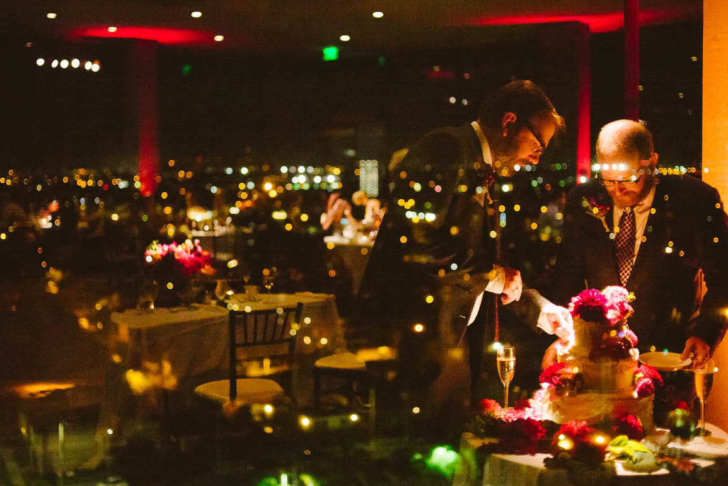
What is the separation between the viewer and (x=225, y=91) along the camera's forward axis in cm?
1575

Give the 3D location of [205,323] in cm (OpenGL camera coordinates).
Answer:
(-90, -45, -436)

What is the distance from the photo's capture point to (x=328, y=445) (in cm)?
429

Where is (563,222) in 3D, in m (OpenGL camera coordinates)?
(0.62, 0.07, -2.45)

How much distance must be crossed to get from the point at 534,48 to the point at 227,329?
801cm

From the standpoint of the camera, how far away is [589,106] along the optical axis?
32.8ft

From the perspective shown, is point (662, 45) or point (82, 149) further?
point (82, 149)

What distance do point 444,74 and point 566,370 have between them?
43.8 ft

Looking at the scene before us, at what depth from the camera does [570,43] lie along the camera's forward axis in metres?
10.4

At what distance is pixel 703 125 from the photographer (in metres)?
3.02

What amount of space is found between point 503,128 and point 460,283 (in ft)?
1.50

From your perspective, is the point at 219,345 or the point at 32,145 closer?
the point at 219,345

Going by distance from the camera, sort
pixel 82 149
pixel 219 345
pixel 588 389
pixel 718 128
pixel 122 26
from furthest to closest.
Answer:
pixel 82 149 → pixel 122 26 → pixel 219 345 → pixel 718 128 → pixel 588 389

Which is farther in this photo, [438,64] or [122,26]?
[438,64]

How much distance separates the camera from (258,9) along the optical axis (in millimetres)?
9574

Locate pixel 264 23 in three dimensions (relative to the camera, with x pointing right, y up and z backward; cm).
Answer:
(-135, 298, -1043)

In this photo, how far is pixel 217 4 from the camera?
9274 mm

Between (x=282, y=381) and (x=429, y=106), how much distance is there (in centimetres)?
1207

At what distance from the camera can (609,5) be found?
949cm

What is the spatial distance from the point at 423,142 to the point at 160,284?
8.79 feet

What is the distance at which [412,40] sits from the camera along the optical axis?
11672mm

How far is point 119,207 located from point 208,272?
25.2 ft

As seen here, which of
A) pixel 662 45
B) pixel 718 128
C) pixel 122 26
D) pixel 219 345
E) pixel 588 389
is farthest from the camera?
pixel 122 26
